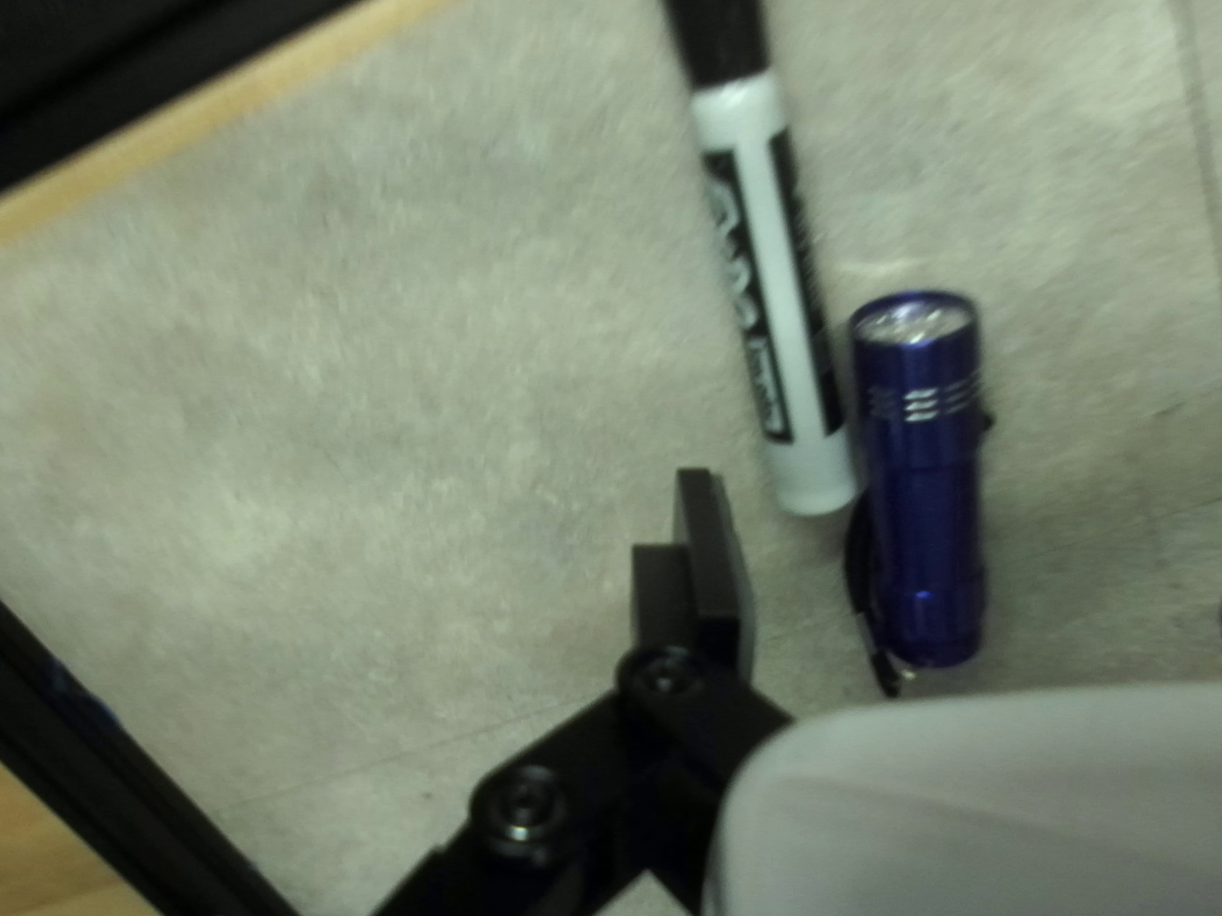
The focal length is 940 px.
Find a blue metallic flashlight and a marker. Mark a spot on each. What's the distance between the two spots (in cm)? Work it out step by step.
Blue metallic flashlight: at (912, 328), depth ≈ 18.4 cm
Marker: at (748, 166), depth ≈ 17.2 cm
Difference across the image ≈ 4.4 cm
Depth difference = 18.4 - 17.2 = 1.2 cm
Distance = sqrt(difference across the image^2 + depth difference^2) = sqrt(4.4^2 + 1.2^2) = 4.6 cm
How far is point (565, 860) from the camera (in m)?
0.094
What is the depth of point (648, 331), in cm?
20.7
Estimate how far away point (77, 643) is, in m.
0.260
